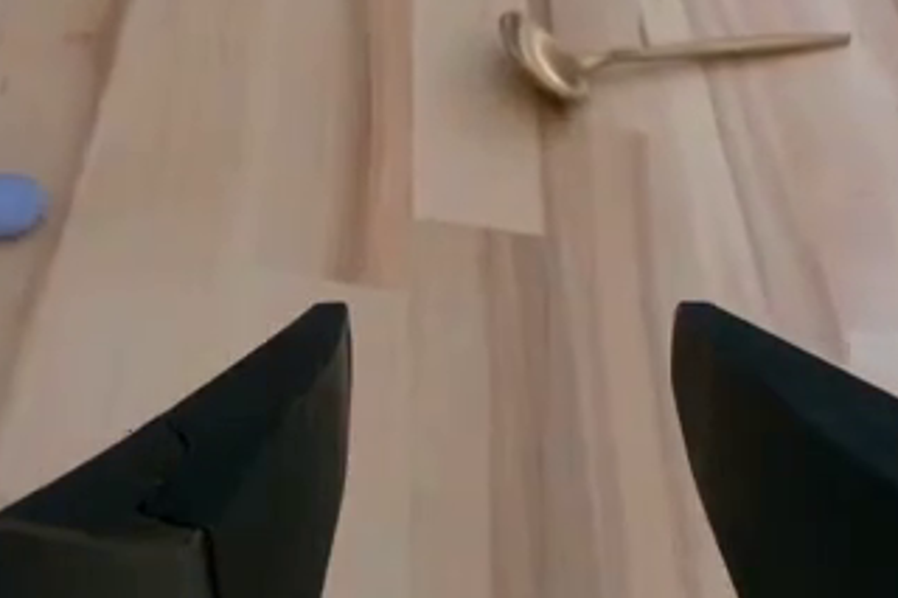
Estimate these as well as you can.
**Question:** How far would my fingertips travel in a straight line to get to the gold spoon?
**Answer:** around 208 mm

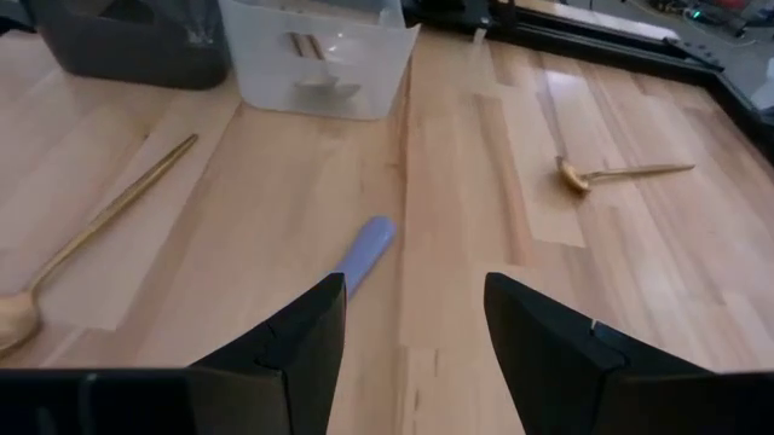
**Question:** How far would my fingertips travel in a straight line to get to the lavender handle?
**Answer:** around 140 mm

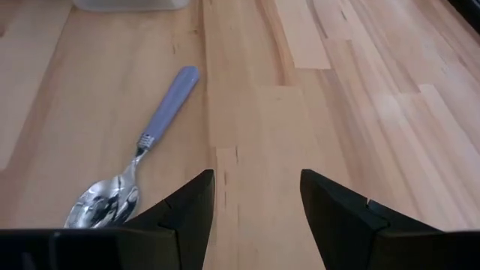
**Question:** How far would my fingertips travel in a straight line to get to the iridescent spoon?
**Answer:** around 108 mm

